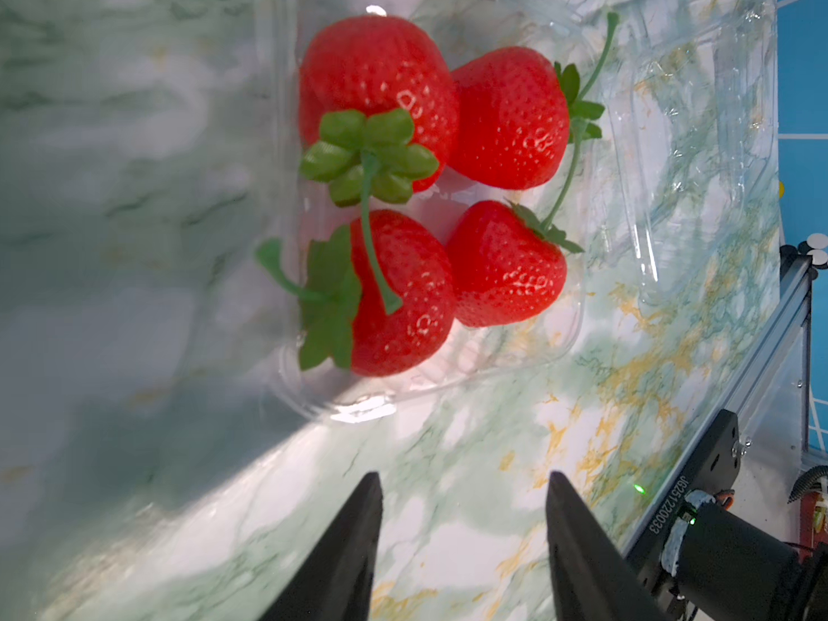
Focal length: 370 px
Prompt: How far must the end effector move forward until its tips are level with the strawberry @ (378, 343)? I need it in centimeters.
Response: Around 1.0 centimeters.

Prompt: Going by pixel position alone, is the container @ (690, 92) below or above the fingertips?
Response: Above.

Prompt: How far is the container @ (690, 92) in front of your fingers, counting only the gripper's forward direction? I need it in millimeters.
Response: Around 183 millimeters.

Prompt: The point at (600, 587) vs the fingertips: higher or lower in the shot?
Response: Lower.

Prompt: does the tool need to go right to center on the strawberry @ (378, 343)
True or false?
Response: False.

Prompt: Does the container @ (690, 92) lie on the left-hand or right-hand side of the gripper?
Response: Right.

